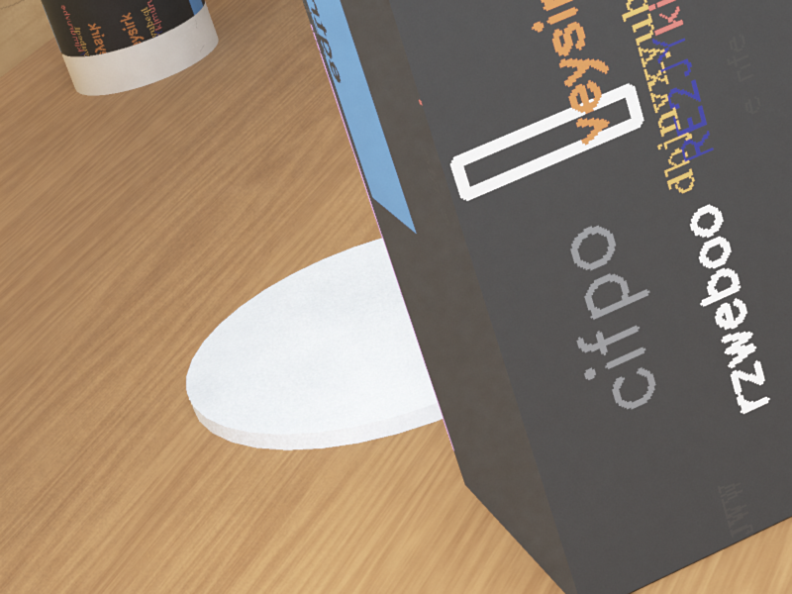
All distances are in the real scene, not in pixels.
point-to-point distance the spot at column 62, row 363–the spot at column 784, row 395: 23.0 cm.
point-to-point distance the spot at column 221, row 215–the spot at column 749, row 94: 27.7 cm.
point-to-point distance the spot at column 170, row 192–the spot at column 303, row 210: 6.3 cm.
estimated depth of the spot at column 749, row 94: 34.3 cm.
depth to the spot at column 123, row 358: 52.7 cm.
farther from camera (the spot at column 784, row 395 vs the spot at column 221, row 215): The spot at column 221, row 215.
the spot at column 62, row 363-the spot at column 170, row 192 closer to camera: The spot at column 62, row 363.
